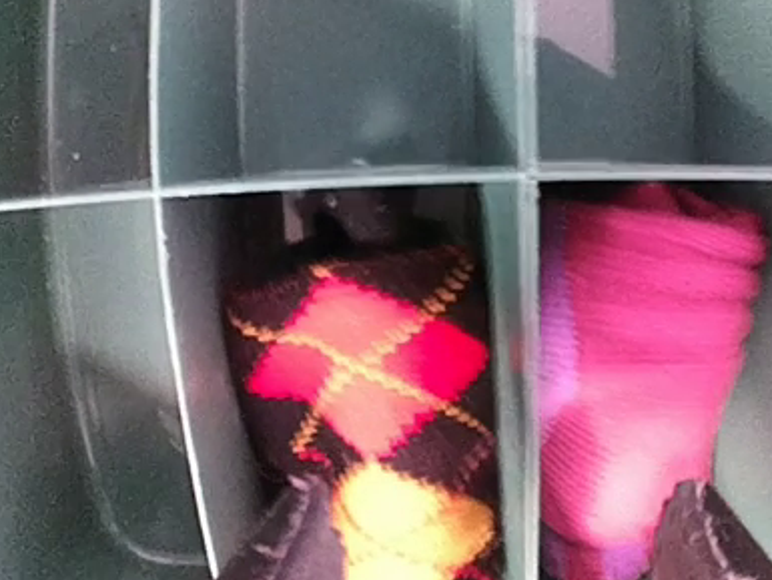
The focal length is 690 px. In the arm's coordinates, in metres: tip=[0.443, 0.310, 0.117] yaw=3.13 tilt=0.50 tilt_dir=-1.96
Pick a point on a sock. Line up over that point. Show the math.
Sock: at (359, 356)
Spot straight below the gripper: (443, 391)
Offset right in the picture ~ -0.016 m
Offset up in the picture ~ 0.008 m
Picture right, in the arm's axes = (cos(yaw), sin(yaw)) = (cos(3.13), sin(3.13)) = (-1.000, 0.012)
Picture up, in the arm's axes = (-sin(yaw), cos(yaw)) = (-0.012, -1.000)
Move = offset right * picture right + offset up * picture up = -0.016 * (-1.000, 0.012) + 0.008 * (-0.012, -1.000) = (0.016, -0.008) m
Goal = tip + move = (0.443, 0.310) + (0.016, -0.008) = (0.459, 0.302) m
Length of the move = sqrt(0.016**2 + (-0.008)**2) = 0.018 m
Lined up already (within 0.02 m)? 0.018 < 0.02, so yes
